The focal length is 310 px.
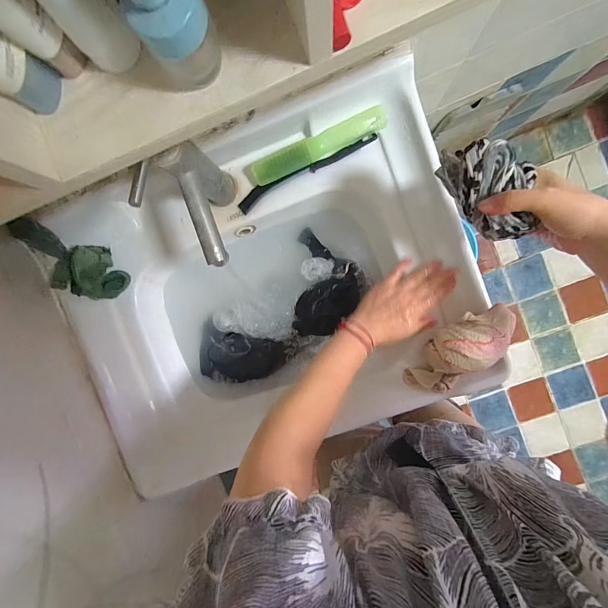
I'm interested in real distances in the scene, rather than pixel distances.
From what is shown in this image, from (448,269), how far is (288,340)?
10.95 inches

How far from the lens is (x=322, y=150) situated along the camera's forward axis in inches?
18.16

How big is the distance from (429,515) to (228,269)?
1.493 ft

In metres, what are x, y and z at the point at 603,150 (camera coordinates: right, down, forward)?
(1.078, -0.551, 1.132)

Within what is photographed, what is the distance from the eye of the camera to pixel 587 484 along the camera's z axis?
1242 mm

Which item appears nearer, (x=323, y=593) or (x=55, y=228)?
(x=323, y=593)

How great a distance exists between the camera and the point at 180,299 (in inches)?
22.37

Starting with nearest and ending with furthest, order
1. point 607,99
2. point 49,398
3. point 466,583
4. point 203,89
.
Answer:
point 466,583 < point 203,89 < point 49,398 < point 607,99

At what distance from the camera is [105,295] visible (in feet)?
1.65

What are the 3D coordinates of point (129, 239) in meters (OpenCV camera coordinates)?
(-0.282, -0.103, 0.509)

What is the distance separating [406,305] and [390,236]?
0.361 ft

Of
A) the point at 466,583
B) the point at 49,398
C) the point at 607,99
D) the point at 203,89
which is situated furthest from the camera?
the point at 607,99

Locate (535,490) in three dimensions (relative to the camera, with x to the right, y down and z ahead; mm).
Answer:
(188, 151, 256)

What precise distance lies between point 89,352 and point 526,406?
1439 millimetres

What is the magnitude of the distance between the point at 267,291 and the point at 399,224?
243mm

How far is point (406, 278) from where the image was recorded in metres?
0.47

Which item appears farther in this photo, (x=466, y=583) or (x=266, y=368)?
(x=266, y=368)

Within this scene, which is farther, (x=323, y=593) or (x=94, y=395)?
(x=94, y=395)

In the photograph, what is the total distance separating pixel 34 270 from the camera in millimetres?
474

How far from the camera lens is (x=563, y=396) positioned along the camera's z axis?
3.963 ft

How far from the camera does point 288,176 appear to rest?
48.2cm

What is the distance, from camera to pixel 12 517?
0.36 meters

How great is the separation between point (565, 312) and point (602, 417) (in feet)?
1.41
